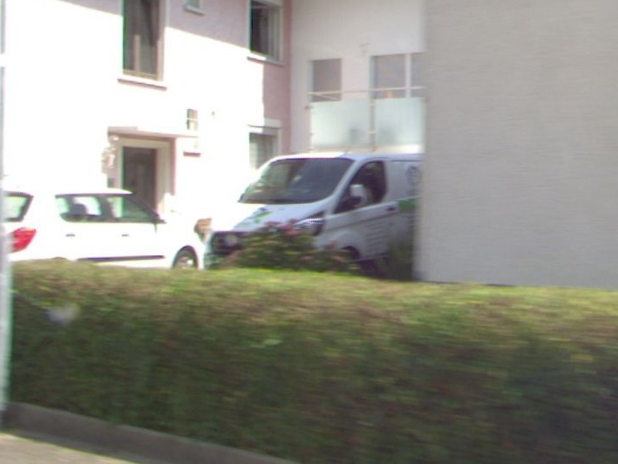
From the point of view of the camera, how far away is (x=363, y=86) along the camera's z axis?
1884 centimetres

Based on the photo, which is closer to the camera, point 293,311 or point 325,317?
point 325,317

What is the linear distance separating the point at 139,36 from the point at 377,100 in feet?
14.2

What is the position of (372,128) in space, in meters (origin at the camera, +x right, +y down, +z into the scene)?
(1.18, -1.83, 15.83)

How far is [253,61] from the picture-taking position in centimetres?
1861

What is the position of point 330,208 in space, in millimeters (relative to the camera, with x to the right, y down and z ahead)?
(305, -287, 11359)

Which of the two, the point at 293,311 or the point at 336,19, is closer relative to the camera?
the point at 293,311

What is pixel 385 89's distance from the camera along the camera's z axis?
1865 cm

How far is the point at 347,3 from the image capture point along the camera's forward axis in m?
19.0

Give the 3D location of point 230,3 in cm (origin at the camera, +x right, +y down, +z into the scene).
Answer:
(-155, -448, 1790)

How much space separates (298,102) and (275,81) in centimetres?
78

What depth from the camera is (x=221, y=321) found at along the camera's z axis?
15.7 ft

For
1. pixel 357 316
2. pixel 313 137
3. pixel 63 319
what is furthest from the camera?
pixel 313 137

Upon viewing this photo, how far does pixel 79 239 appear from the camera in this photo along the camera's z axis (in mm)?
11795

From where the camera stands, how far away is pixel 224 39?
58.4ft

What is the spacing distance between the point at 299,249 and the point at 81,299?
10.3 ft

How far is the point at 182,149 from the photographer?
55.4 feet

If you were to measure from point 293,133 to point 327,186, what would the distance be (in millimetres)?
7123

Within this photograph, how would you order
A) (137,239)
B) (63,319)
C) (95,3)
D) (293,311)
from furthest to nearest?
(95,3)
(137,239)
(63,319)
(293,311)

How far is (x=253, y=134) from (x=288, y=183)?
597cm

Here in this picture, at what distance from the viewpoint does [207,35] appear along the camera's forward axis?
17363 millimetres

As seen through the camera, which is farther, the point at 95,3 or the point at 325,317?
the point at 95,3

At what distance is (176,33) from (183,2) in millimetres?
601
